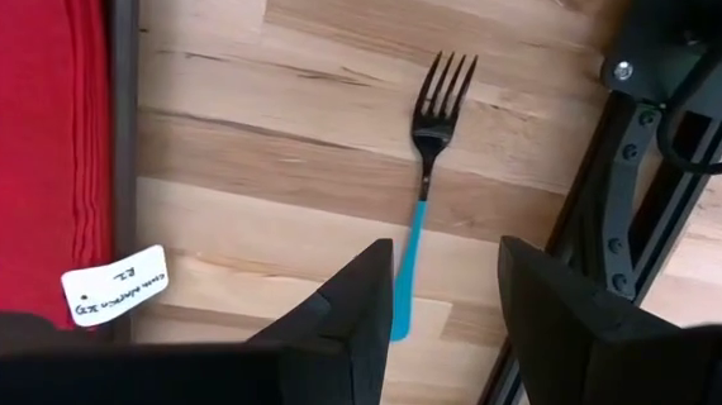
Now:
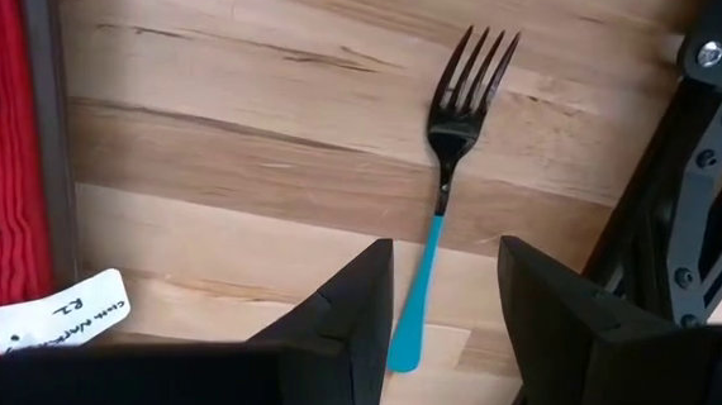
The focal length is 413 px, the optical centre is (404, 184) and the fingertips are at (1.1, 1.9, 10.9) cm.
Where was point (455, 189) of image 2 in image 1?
[434, 180]
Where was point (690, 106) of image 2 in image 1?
[615, 112]
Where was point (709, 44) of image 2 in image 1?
[622, 63]
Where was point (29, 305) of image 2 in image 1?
[95, 271]
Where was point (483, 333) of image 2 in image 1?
[463, 306]
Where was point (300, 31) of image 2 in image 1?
[311, 55]
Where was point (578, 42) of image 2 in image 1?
[527, 62]
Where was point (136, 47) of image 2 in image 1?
[185, 68]
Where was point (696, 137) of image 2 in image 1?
[619, 135]
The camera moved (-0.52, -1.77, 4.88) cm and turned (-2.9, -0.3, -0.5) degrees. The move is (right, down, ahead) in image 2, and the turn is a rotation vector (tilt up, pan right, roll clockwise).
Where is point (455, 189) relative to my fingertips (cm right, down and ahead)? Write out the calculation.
In image 1: (434, 180)
Lens distortion: small
With the camera's turn undone = (434, 180) rotated by (2.9, 0.3, 0.5) degrees = (436, 159)
Shift in y = 159 - 189 = -30 px
Pixels from centre = 159 - 184 = -25 px
Depth = (focal length × move down - pixels from centre × move ahead) / shift = (413 × (-1.77) - (-25) × 4.88) / (-30) = (-731.01 - (-122)) / (-30) = -609.01 / (-30) = 20.3 cm
Right of the camera = (x - centre x) × depth / focal length = (455 - 404) × 20.3 / 413 = 2.5 cm
Down from the camera = (y - centre y) × depth / focal length = (189 - 184) × 20.3 / 413 = 0.2 cm
Offset = (right, down, depth) - fingertips = (2.5, 0.2, 20.3) - (1.1, 1.9, 10.9) = (1.4, -1.7, 9.4) cm
Between the fingers? no
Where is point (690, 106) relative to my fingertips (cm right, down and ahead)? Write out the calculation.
In image 1: (615, 112)
Lens distortion: small
With the camera's turn undone = (615, 112) rotated by (2.9, 0.3, 0.5) degrees = (621, 92)
Shift in x = 621 - 690 = -69 px
Pixels from centre = 621 - 404 = 217 px
Depth = (focal length × move right - pixels from centre × move ahead) / shift = (413 × (-0.52) - 217 × 4.88) / (-69) = (-214.76 - 1058.96) / (-69) = -1273.72 / (-69) = 18.5 cm
Right of the camera ≈ 13.0 cm
Down from the camera ≈ -3.5 cm
Offset = (right, down, depth) - fingertips = (13.0, -3.5, 18.5) - (1.1, 1.9, 10.9) = (11.9, -5.4, 7.6) cm
Between the fingers? no
